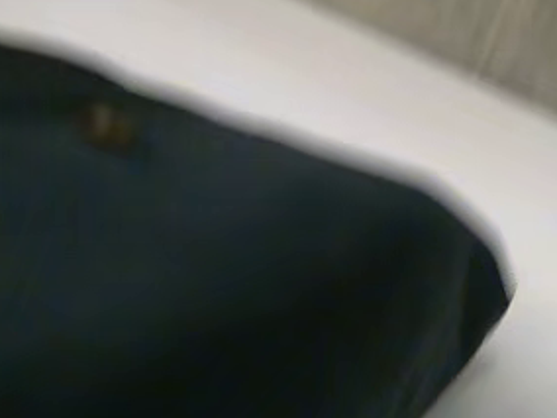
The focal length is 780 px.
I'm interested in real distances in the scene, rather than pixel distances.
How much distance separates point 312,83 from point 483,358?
0.906ft

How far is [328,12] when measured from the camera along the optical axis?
70.9 centimetres

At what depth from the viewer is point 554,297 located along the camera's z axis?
1.116ft

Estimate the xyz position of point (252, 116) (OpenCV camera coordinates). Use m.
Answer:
(-0.015, -0.053, 0.441)

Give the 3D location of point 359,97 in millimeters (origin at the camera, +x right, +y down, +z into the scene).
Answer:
(55, -76, 518)

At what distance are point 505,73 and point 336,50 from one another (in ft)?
0.459

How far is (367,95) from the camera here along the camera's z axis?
1.716 ft

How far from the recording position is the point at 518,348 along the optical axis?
300 mm

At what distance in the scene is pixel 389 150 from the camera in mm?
444

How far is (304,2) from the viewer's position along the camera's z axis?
0.723 m

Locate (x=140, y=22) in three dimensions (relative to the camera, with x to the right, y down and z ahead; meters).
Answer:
(-0.096, -0.131, 0.539)

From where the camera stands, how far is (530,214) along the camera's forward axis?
1.354ft

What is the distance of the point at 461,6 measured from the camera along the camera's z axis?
629 mm

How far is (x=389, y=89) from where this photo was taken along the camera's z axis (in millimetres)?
549
